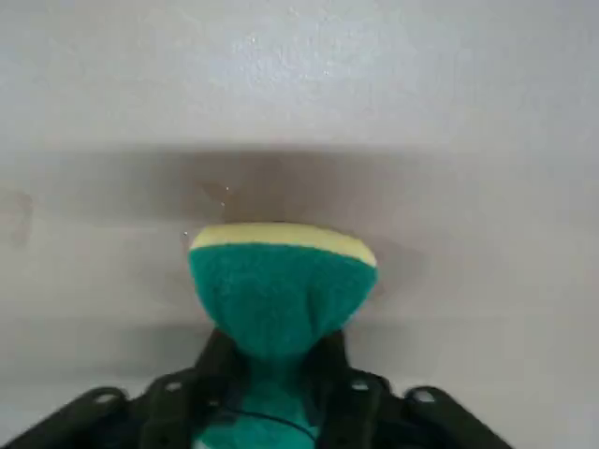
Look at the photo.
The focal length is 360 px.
Question: For pixel column 570, row 332 and the sponge at column 282, row 282, how much farther from the camera is the first? A rough figure will do.
Answer: 5 cm

Question: Estimate the distance that separates the sponge at column 282, row 282 and pixel column 490, row 251. A rough figure will do.
Answer: 10 cm

Question: Report the depth value at pixel column 569, row 98. A rough figure will do.
Answer: 14 cm

Question: Distance of pixel column 94, row 153 relative to pixel column 569, row 98? A rough figure will do.
Answer: 19 cm

Question: 8.1 cm: is pixel column 397, row 84 farther than that from the camera? Return a boolean.
Answer: true

